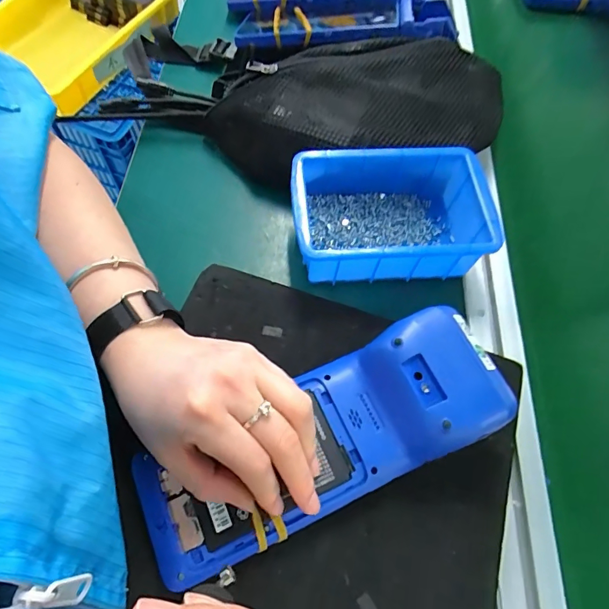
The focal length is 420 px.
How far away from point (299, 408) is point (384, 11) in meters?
0.438

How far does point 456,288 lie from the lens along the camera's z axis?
0.350 meters

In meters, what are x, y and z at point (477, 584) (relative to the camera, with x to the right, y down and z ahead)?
(0.102, 0.165, 0.250)

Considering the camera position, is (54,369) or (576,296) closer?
(54,369)

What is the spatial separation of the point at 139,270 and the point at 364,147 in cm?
19.8

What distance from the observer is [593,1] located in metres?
0.546

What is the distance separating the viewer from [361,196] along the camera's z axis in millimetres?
365

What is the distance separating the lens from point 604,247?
1.220 meters

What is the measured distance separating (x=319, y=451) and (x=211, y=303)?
136 mm

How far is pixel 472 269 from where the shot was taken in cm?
34.2

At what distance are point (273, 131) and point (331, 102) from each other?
5.7 centimetres

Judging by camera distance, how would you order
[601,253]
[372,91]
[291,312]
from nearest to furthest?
[291,312] → [372,91] → [601,253]

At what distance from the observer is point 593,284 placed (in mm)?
1248

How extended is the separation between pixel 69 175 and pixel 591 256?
1.398 meters

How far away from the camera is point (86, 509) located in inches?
7.33

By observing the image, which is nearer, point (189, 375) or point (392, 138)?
point (189, 375)

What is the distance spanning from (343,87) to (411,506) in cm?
32.8

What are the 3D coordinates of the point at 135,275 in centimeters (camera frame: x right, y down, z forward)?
(-11.3, -2.0, 27.7)

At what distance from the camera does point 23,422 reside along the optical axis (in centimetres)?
17.1

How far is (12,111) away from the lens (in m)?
0.275

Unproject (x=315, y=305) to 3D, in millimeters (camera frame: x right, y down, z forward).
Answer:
(8, 1, 320)

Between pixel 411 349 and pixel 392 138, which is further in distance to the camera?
pixel 392 138

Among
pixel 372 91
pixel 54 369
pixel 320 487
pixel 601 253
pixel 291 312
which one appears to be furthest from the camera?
pixel 601 253
